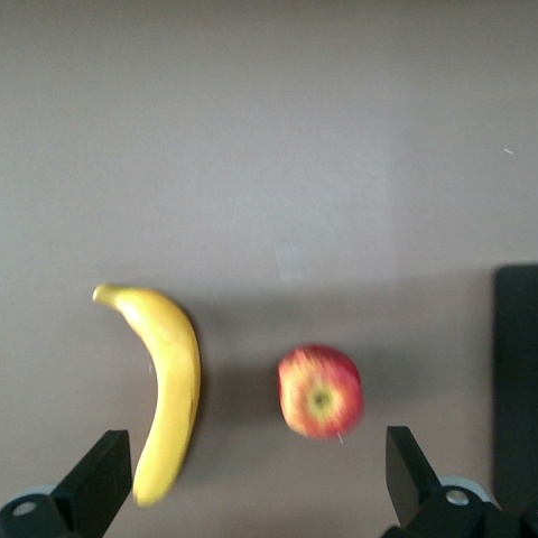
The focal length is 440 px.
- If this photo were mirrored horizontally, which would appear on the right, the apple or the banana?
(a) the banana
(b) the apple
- a
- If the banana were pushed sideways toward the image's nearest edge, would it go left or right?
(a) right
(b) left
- b
